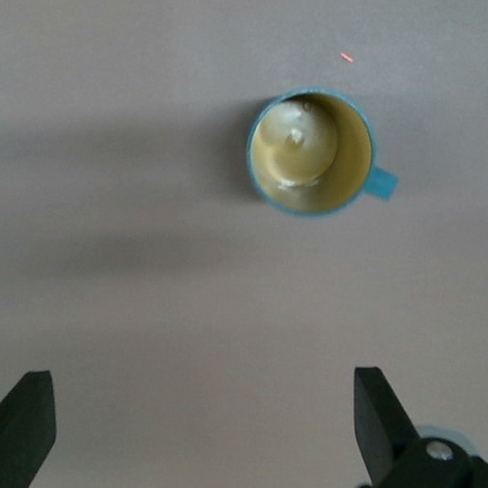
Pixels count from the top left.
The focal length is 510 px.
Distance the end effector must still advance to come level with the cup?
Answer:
10.2 in.
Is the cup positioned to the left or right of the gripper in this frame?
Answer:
Right.
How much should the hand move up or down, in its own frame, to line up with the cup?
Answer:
2.9 in up.
